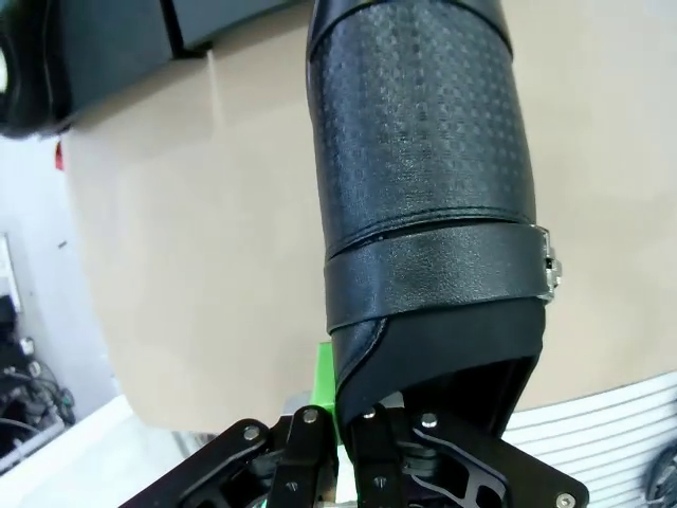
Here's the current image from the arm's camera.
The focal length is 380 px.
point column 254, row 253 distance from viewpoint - 36 cm.
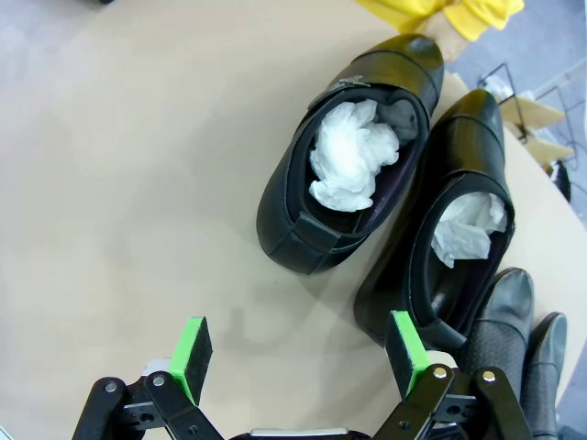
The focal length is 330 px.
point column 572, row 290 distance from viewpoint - 31 cm.
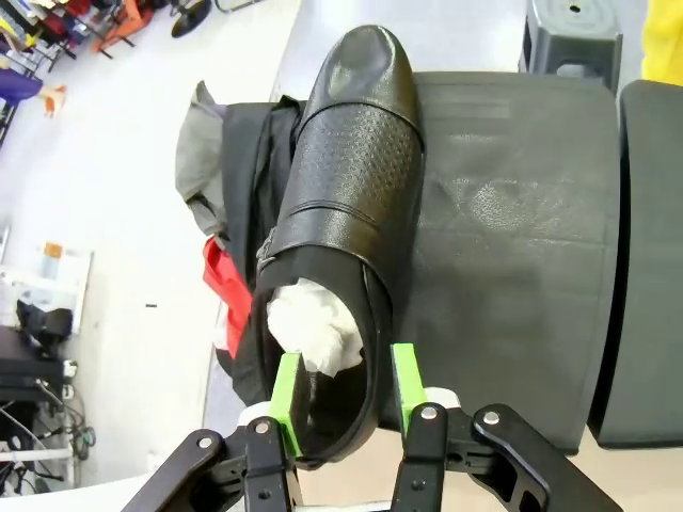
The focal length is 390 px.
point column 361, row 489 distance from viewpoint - 32 cm.
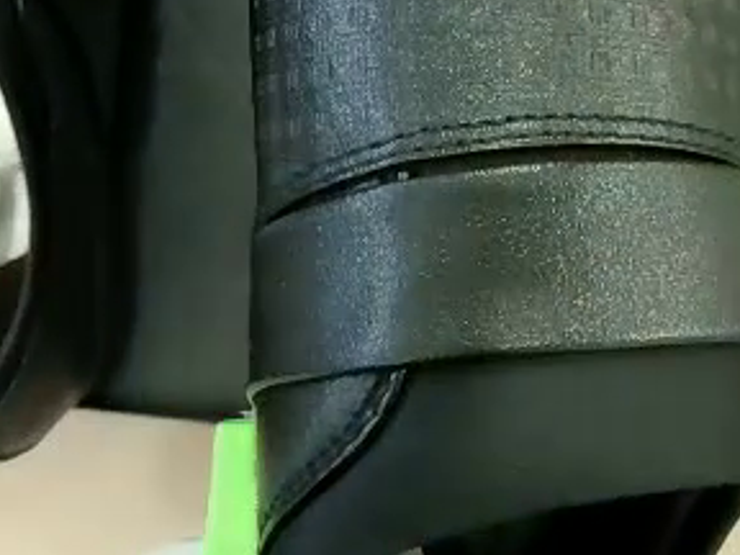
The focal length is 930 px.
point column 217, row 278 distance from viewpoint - 27 cm.
